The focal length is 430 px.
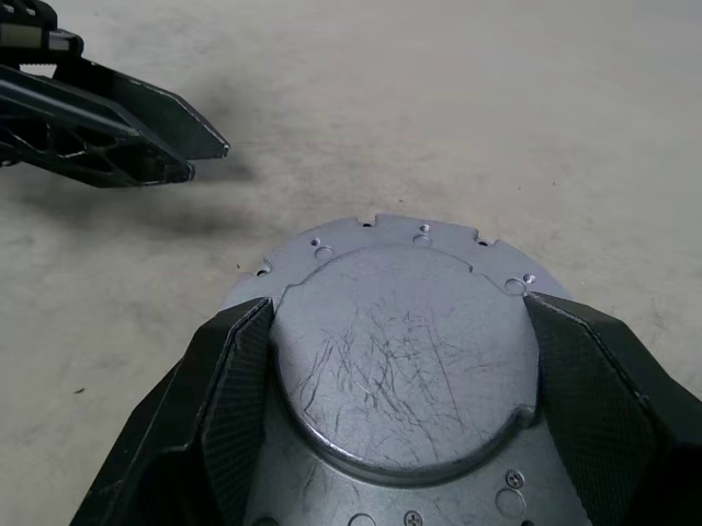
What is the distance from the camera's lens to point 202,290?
0.14 meters

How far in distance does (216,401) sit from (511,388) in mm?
57

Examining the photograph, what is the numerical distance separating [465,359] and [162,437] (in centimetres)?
5.9

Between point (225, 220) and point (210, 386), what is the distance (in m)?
0.11

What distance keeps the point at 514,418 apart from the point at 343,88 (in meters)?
0.20

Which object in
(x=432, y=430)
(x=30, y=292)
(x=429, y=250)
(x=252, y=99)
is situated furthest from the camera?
(x=252, y=99)

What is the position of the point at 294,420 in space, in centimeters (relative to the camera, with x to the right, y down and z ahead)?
(-1.0, 3.1, 8.6)

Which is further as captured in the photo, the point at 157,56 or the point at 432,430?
the point at 157,56

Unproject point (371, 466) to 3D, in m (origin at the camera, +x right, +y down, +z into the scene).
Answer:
(0.004, 0.036, 0.078)

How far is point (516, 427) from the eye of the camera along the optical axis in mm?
85

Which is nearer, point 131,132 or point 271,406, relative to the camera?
point 271,406

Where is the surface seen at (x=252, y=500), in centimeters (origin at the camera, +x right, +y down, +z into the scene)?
(-1.7, 4.3, 7.9)

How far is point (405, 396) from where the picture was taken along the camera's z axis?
0.09m

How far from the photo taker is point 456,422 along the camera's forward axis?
82 mm

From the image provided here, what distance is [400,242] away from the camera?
0.12m

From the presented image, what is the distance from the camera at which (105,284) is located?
0.15 m

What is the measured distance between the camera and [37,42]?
152mm

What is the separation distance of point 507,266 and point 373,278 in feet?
0.11

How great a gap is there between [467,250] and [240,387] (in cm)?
6.7

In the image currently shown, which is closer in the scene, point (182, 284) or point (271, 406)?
point (271, 406)

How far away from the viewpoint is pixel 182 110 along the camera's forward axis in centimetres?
15.7

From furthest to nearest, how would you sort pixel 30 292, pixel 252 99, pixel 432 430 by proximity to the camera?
pixel 252 99
pixel 30 292
pixel 432 430

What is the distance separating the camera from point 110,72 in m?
0.16
